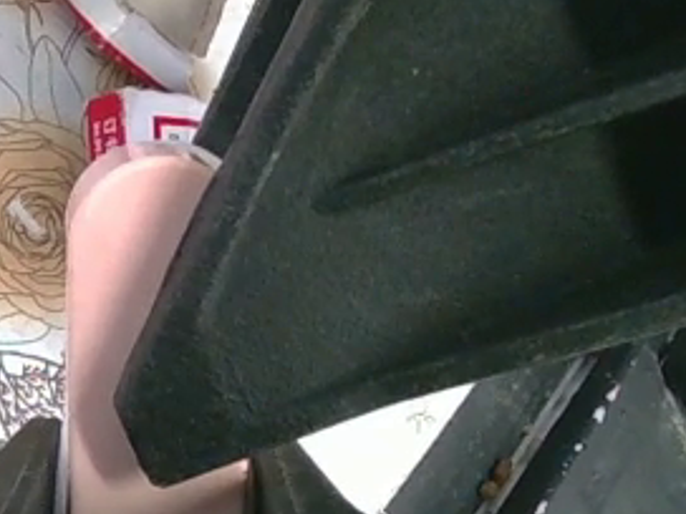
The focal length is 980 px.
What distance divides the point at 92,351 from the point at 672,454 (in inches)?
10.35

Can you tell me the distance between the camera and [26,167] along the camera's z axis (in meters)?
0.194

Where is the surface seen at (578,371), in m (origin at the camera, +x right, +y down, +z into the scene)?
(0.075, 0.038, 0.335)

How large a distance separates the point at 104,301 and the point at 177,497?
1.06 inches

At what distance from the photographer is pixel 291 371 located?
0.110m

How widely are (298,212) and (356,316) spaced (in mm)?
13

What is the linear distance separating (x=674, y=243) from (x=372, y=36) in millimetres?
41

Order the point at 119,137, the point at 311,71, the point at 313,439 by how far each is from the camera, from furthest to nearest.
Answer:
the point at 313,439 → the point at 119,137 → the point at 311,71

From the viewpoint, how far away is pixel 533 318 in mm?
111

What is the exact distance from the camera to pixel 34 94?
0.198 metres

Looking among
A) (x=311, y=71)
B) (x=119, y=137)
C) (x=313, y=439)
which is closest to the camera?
(x=311, y=71)

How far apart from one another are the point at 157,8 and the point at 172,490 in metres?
0.138

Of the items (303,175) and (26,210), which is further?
(26,210)

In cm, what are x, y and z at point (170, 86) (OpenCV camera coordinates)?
(-3.8, -3.7, 21.3)

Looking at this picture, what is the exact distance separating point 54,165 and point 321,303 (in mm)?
109

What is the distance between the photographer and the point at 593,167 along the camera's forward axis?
111 mm

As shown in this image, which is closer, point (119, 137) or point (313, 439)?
point (119, 137)

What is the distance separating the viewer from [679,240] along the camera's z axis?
0.114 m

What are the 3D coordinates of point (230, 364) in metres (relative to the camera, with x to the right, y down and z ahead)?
(-0.013, 0.012, 0.108)

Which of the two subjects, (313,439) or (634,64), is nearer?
(634,64)

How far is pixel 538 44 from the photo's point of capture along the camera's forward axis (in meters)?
0.106

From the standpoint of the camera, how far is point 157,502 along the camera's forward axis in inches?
4.59

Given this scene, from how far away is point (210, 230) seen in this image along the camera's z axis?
0.344 feet
